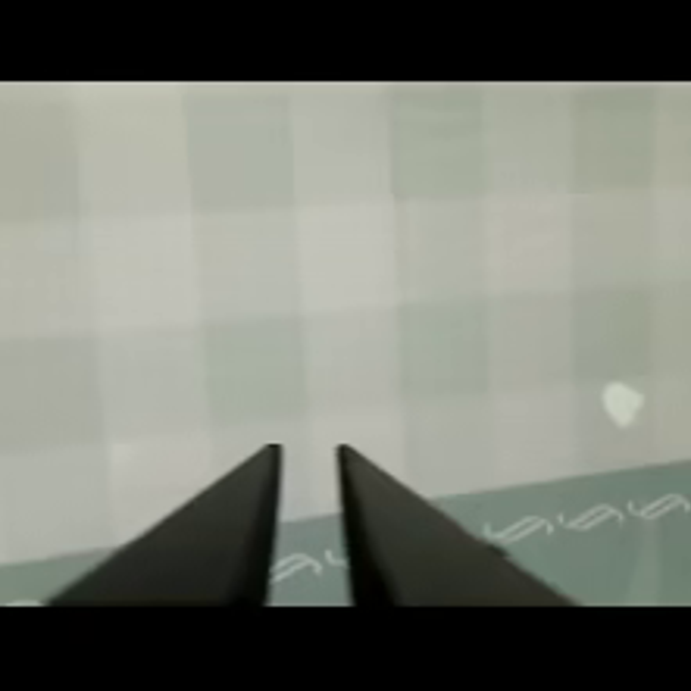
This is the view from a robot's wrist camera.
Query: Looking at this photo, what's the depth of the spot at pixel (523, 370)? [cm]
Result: 31.1 centimetres.
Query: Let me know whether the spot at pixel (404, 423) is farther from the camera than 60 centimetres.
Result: No.
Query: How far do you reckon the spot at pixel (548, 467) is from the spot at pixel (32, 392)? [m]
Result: 0.208 metres.
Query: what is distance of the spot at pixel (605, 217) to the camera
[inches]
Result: 12.3 inches.
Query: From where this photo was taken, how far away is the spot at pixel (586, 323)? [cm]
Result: 31.6 centimetres.
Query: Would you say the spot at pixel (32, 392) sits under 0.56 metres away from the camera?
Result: Yes.
